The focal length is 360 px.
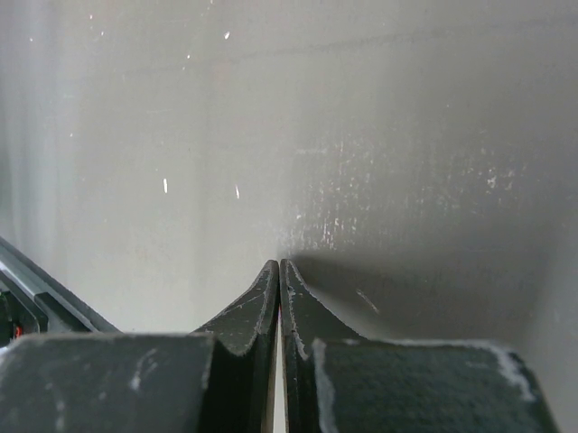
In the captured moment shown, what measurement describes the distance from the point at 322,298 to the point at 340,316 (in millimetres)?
10

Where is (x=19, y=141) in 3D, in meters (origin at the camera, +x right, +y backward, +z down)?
(-0.294, -0.381, -0.085)

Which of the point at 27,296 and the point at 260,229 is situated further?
the point at 27,296

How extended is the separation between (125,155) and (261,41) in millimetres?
133

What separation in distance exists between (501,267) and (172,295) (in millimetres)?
176

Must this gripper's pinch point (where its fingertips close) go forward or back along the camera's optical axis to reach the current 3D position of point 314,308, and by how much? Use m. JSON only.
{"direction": "back", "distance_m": 0.056}

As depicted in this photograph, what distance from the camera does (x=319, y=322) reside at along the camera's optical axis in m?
0.084

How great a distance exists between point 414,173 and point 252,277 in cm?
8.9

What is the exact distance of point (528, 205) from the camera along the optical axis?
0.309 ft

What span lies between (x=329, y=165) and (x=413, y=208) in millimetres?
36

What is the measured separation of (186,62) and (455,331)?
0.173 meters

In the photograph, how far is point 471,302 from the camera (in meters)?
0.106

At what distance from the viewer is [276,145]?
149 millimetres

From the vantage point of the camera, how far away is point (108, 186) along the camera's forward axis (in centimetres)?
25.3

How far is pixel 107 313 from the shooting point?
0.278m

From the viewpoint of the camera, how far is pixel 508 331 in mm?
100

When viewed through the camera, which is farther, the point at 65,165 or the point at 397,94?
the point at 65,165

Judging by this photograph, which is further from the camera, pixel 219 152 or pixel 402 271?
pixel 219 152

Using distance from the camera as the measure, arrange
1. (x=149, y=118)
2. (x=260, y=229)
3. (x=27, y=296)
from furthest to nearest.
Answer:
(x=27, y=296), (x=149, y=118), (x=260, y=229)

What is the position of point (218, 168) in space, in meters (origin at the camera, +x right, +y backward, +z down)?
(-0.035, -0.174, -0.025)

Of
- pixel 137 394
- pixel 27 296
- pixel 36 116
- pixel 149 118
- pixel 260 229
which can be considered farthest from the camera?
pixel 27 296

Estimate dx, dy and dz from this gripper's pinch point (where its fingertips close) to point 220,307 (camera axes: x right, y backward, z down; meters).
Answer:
(-0.032, -0.035, 0.026)

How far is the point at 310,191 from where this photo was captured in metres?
0.140

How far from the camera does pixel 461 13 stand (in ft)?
0.329

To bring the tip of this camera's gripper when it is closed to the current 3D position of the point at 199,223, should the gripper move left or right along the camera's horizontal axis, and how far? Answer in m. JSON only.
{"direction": "left", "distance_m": 0.044}

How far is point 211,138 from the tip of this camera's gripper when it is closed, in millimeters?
74

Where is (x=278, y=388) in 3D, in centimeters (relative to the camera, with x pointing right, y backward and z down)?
(-0.3, -9.2, 4.4)
